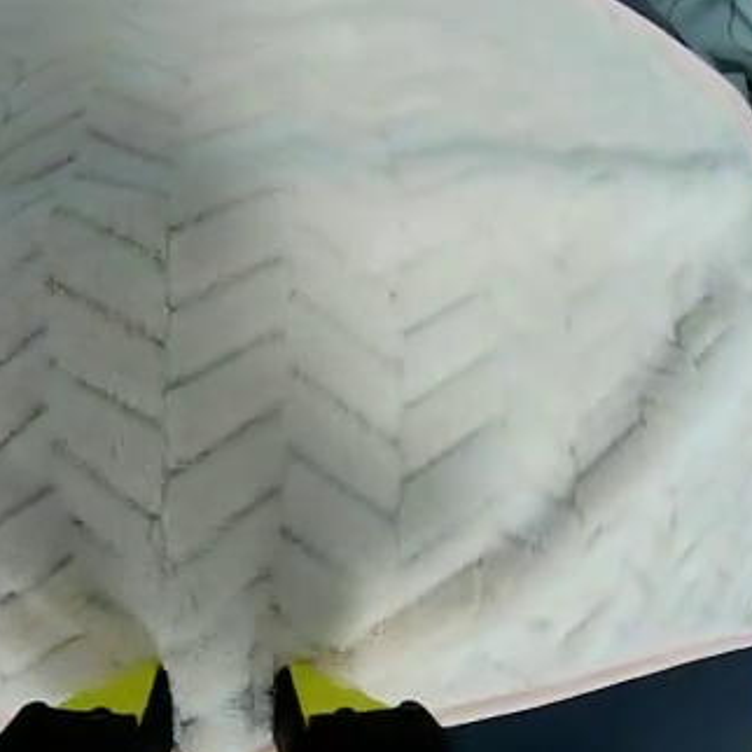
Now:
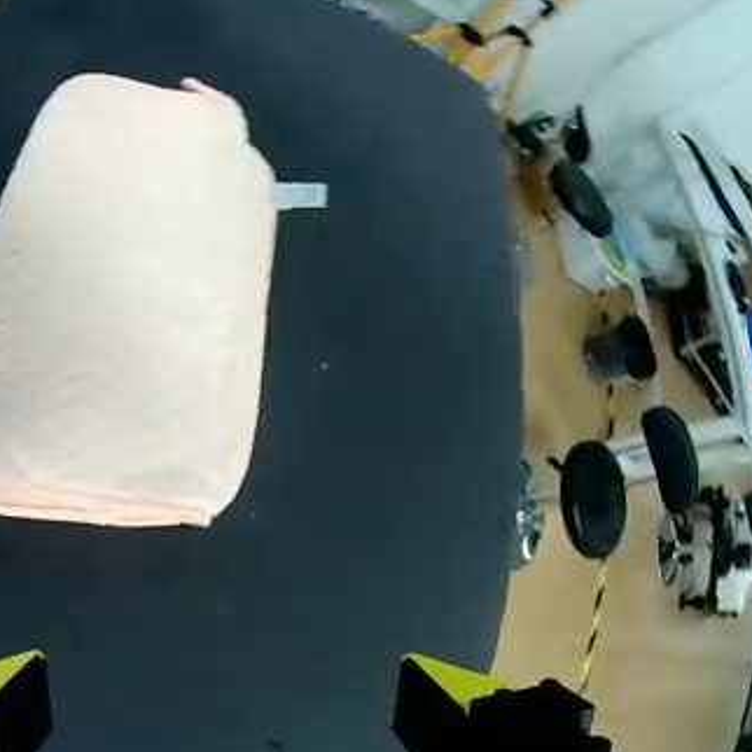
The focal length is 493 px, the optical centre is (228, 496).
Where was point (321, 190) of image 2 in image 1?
out of view
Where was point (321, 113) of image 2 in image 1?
out of view
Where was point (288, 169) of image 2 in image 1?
out of view
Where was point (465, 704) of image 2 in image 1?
on the gripper
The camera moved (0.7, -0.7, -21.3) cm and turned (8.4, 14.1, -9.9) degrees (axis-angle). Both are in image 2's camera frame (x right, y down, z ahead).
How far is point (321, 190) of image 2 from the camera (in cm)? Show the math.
Same point in image 1: out of view, so can't triangulate
Estimated depth ≈ 37.0 cm
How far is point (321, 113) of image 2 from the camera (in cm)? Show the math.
Same point in image 1: out of view, so can't triangulate
Estimated depth ≈ 38.4 cm
